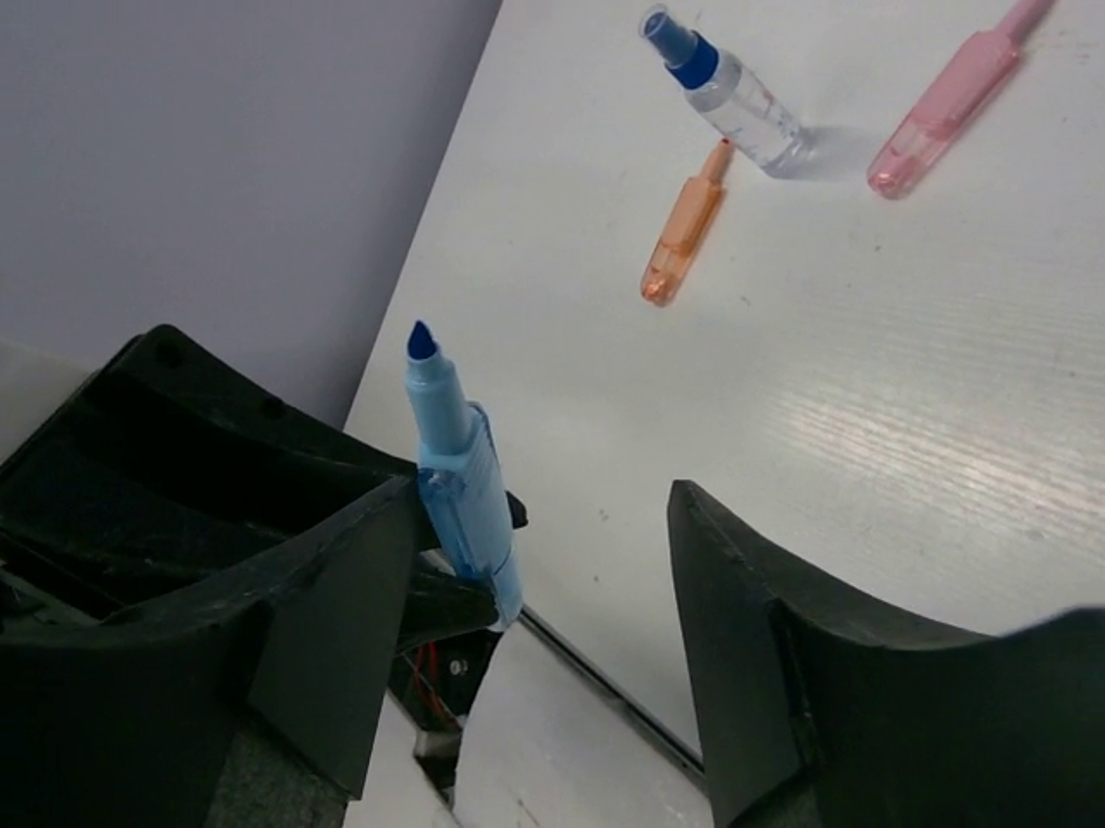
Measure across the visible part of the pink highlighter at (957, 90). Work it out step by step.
Actual size ≈ 2.6 cm
Edges: (939, 76), (981, 109)
Size in pixels = √((981 - 939)² + (109 - 76)²) = 53 px
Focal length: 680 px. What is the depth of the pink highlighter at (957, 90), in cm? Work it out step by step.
Distance from the camera = focal length × actual size / size in pixels = 680 × 2.6 / 53 = 33.4 cm
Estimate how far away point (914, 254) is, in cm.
33.3
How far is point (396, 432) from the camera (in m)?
0.65
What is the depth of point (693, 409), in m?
0.41
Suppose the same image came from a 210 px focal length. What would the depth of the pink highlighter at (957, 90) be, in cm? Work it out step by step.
Distance from the camera = focal length × actual size / size in pixels = 210 × 2.6 / 53 = 10.3 cm
